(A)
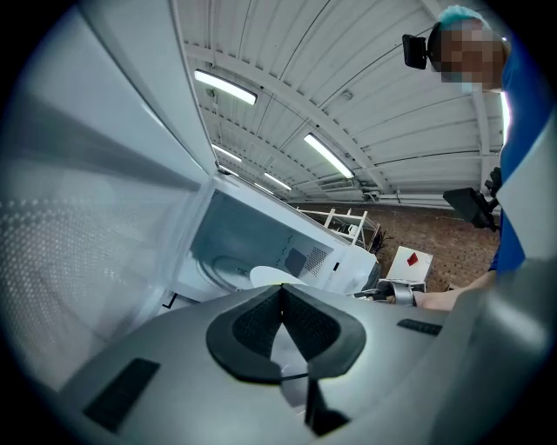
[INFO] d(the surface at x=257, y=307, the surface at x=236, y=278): 0.25 meters.
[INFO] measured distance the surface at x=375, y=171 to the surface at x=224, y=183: 3.13 meters.
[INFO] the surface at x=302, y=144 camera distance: 2.85 meters.
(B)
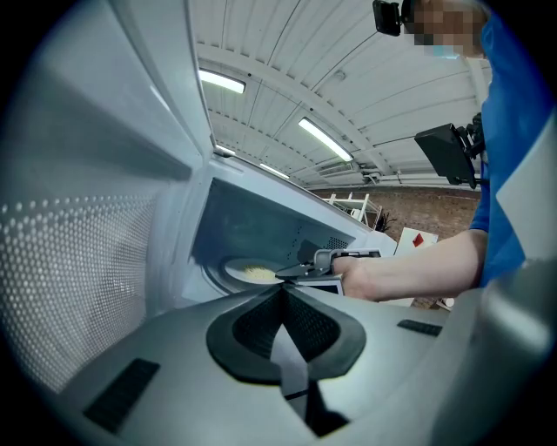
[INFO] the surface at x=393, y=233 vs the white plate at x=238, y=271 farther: The surface at x=393, y=233.
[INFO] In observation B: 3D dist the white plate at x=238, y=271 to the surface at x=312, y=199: 0.21 meters.
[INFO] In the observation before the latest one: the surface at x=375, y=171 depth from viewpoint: 2.28 meters.
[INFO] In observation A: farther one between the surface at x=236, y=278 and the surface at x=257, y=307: The surface at x=236, y=278.
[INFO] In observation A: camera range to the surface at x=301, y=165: 3.82 meters.
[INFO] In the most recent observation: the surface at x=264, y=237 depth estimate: 0.46 meters.
